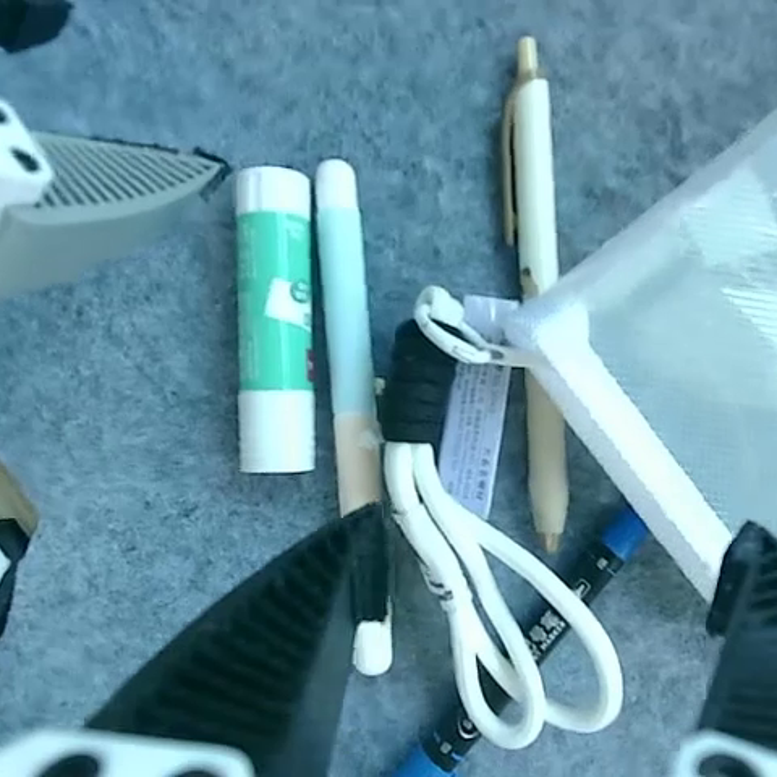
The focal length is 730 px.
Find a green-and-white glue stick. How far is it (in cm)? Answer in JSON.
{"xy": [275, 284], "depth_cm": 18.9}
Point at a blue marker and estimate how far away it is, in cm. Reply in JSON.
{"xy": [444, 748], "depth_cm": 19.7}
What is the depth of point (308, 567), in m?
0.109
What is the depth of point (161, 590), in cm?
20.4
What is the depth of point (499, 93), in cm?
21.1
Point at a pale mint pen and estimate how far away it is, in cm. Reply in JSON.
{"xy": [340, 225], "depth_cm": 19.9}
